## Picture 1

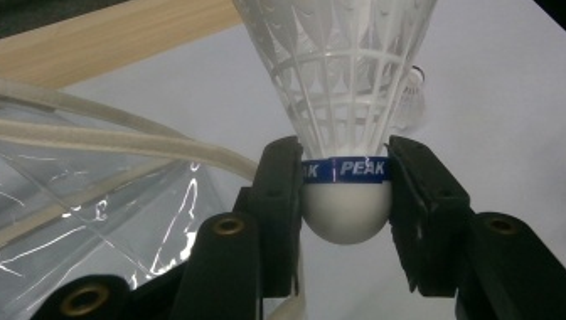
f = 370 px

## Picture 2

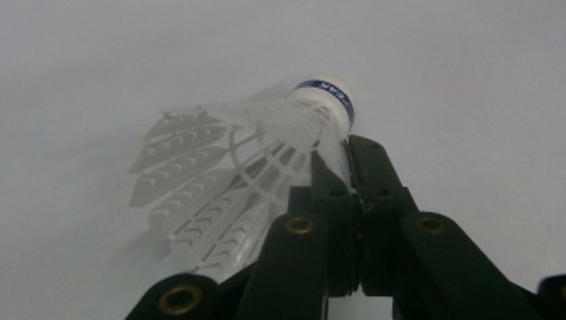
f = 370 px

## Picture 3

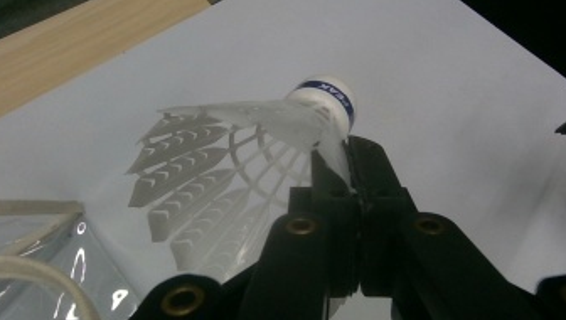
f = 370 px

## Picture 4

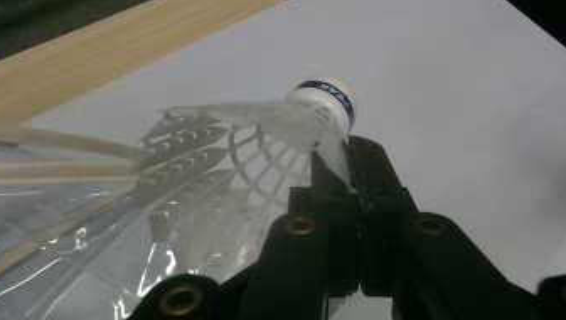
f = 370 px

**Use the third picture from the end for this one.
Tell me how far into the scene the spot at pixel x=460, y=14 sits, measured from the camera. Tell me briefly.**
219mm, roughly.

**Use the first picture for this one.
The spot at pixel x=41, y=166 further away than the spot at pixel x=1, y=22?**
No.

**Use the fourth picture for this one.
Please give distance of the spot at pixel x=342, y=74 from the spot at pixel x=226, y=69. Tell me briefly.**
Around 134mm, point to point.

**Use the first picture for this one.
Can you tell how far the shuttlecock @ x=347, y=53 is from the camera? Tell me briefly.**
That's 85mm.

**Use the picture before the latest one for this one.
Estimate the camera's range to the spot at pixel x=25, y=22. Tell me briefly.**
That's 1184mm.

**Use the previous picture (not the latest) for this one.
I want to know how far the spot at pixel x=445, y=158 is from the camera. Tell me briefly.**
The camera is 381mm from the spot at pixel x=445, y=158.

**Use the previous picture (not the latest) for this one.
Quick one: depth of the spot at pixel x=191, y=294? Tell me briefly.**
Depth: 61mm.

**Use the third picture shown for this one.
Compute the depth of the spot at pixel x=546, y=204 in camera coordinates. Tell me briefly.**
The camera is 373mm from the spot at pixel x=546, y=204.

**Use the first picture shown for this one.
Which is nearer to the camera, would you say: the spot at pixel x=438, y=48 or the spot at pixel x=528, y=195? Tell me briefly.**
It's the spot at pixel x=528, y=195.

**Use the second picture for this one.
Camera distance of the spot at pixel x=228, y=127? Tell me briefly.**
About 122mm.

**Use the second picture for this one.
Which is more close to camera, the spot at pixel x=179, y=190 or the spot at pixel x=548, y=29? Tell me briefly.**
It looks like the spot at pixel x=179, y=190 is nearer.

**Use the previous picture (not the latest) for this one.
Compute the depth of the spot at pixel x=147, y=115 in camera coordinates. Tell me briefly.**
It's about 362mm away.

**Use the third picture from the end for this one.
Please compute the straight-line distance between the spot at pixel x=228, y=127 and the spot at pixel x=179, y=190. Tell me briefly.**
Somewhere around 30mm.

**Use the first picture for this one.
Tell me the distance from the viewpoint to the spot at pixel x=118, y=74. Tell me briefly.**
379mm, roughly.

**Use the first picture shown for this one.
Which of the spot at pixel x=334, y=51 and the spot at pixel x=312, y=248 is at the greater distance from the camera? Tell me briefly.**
It would be the spot at pixel x=312, y=248.

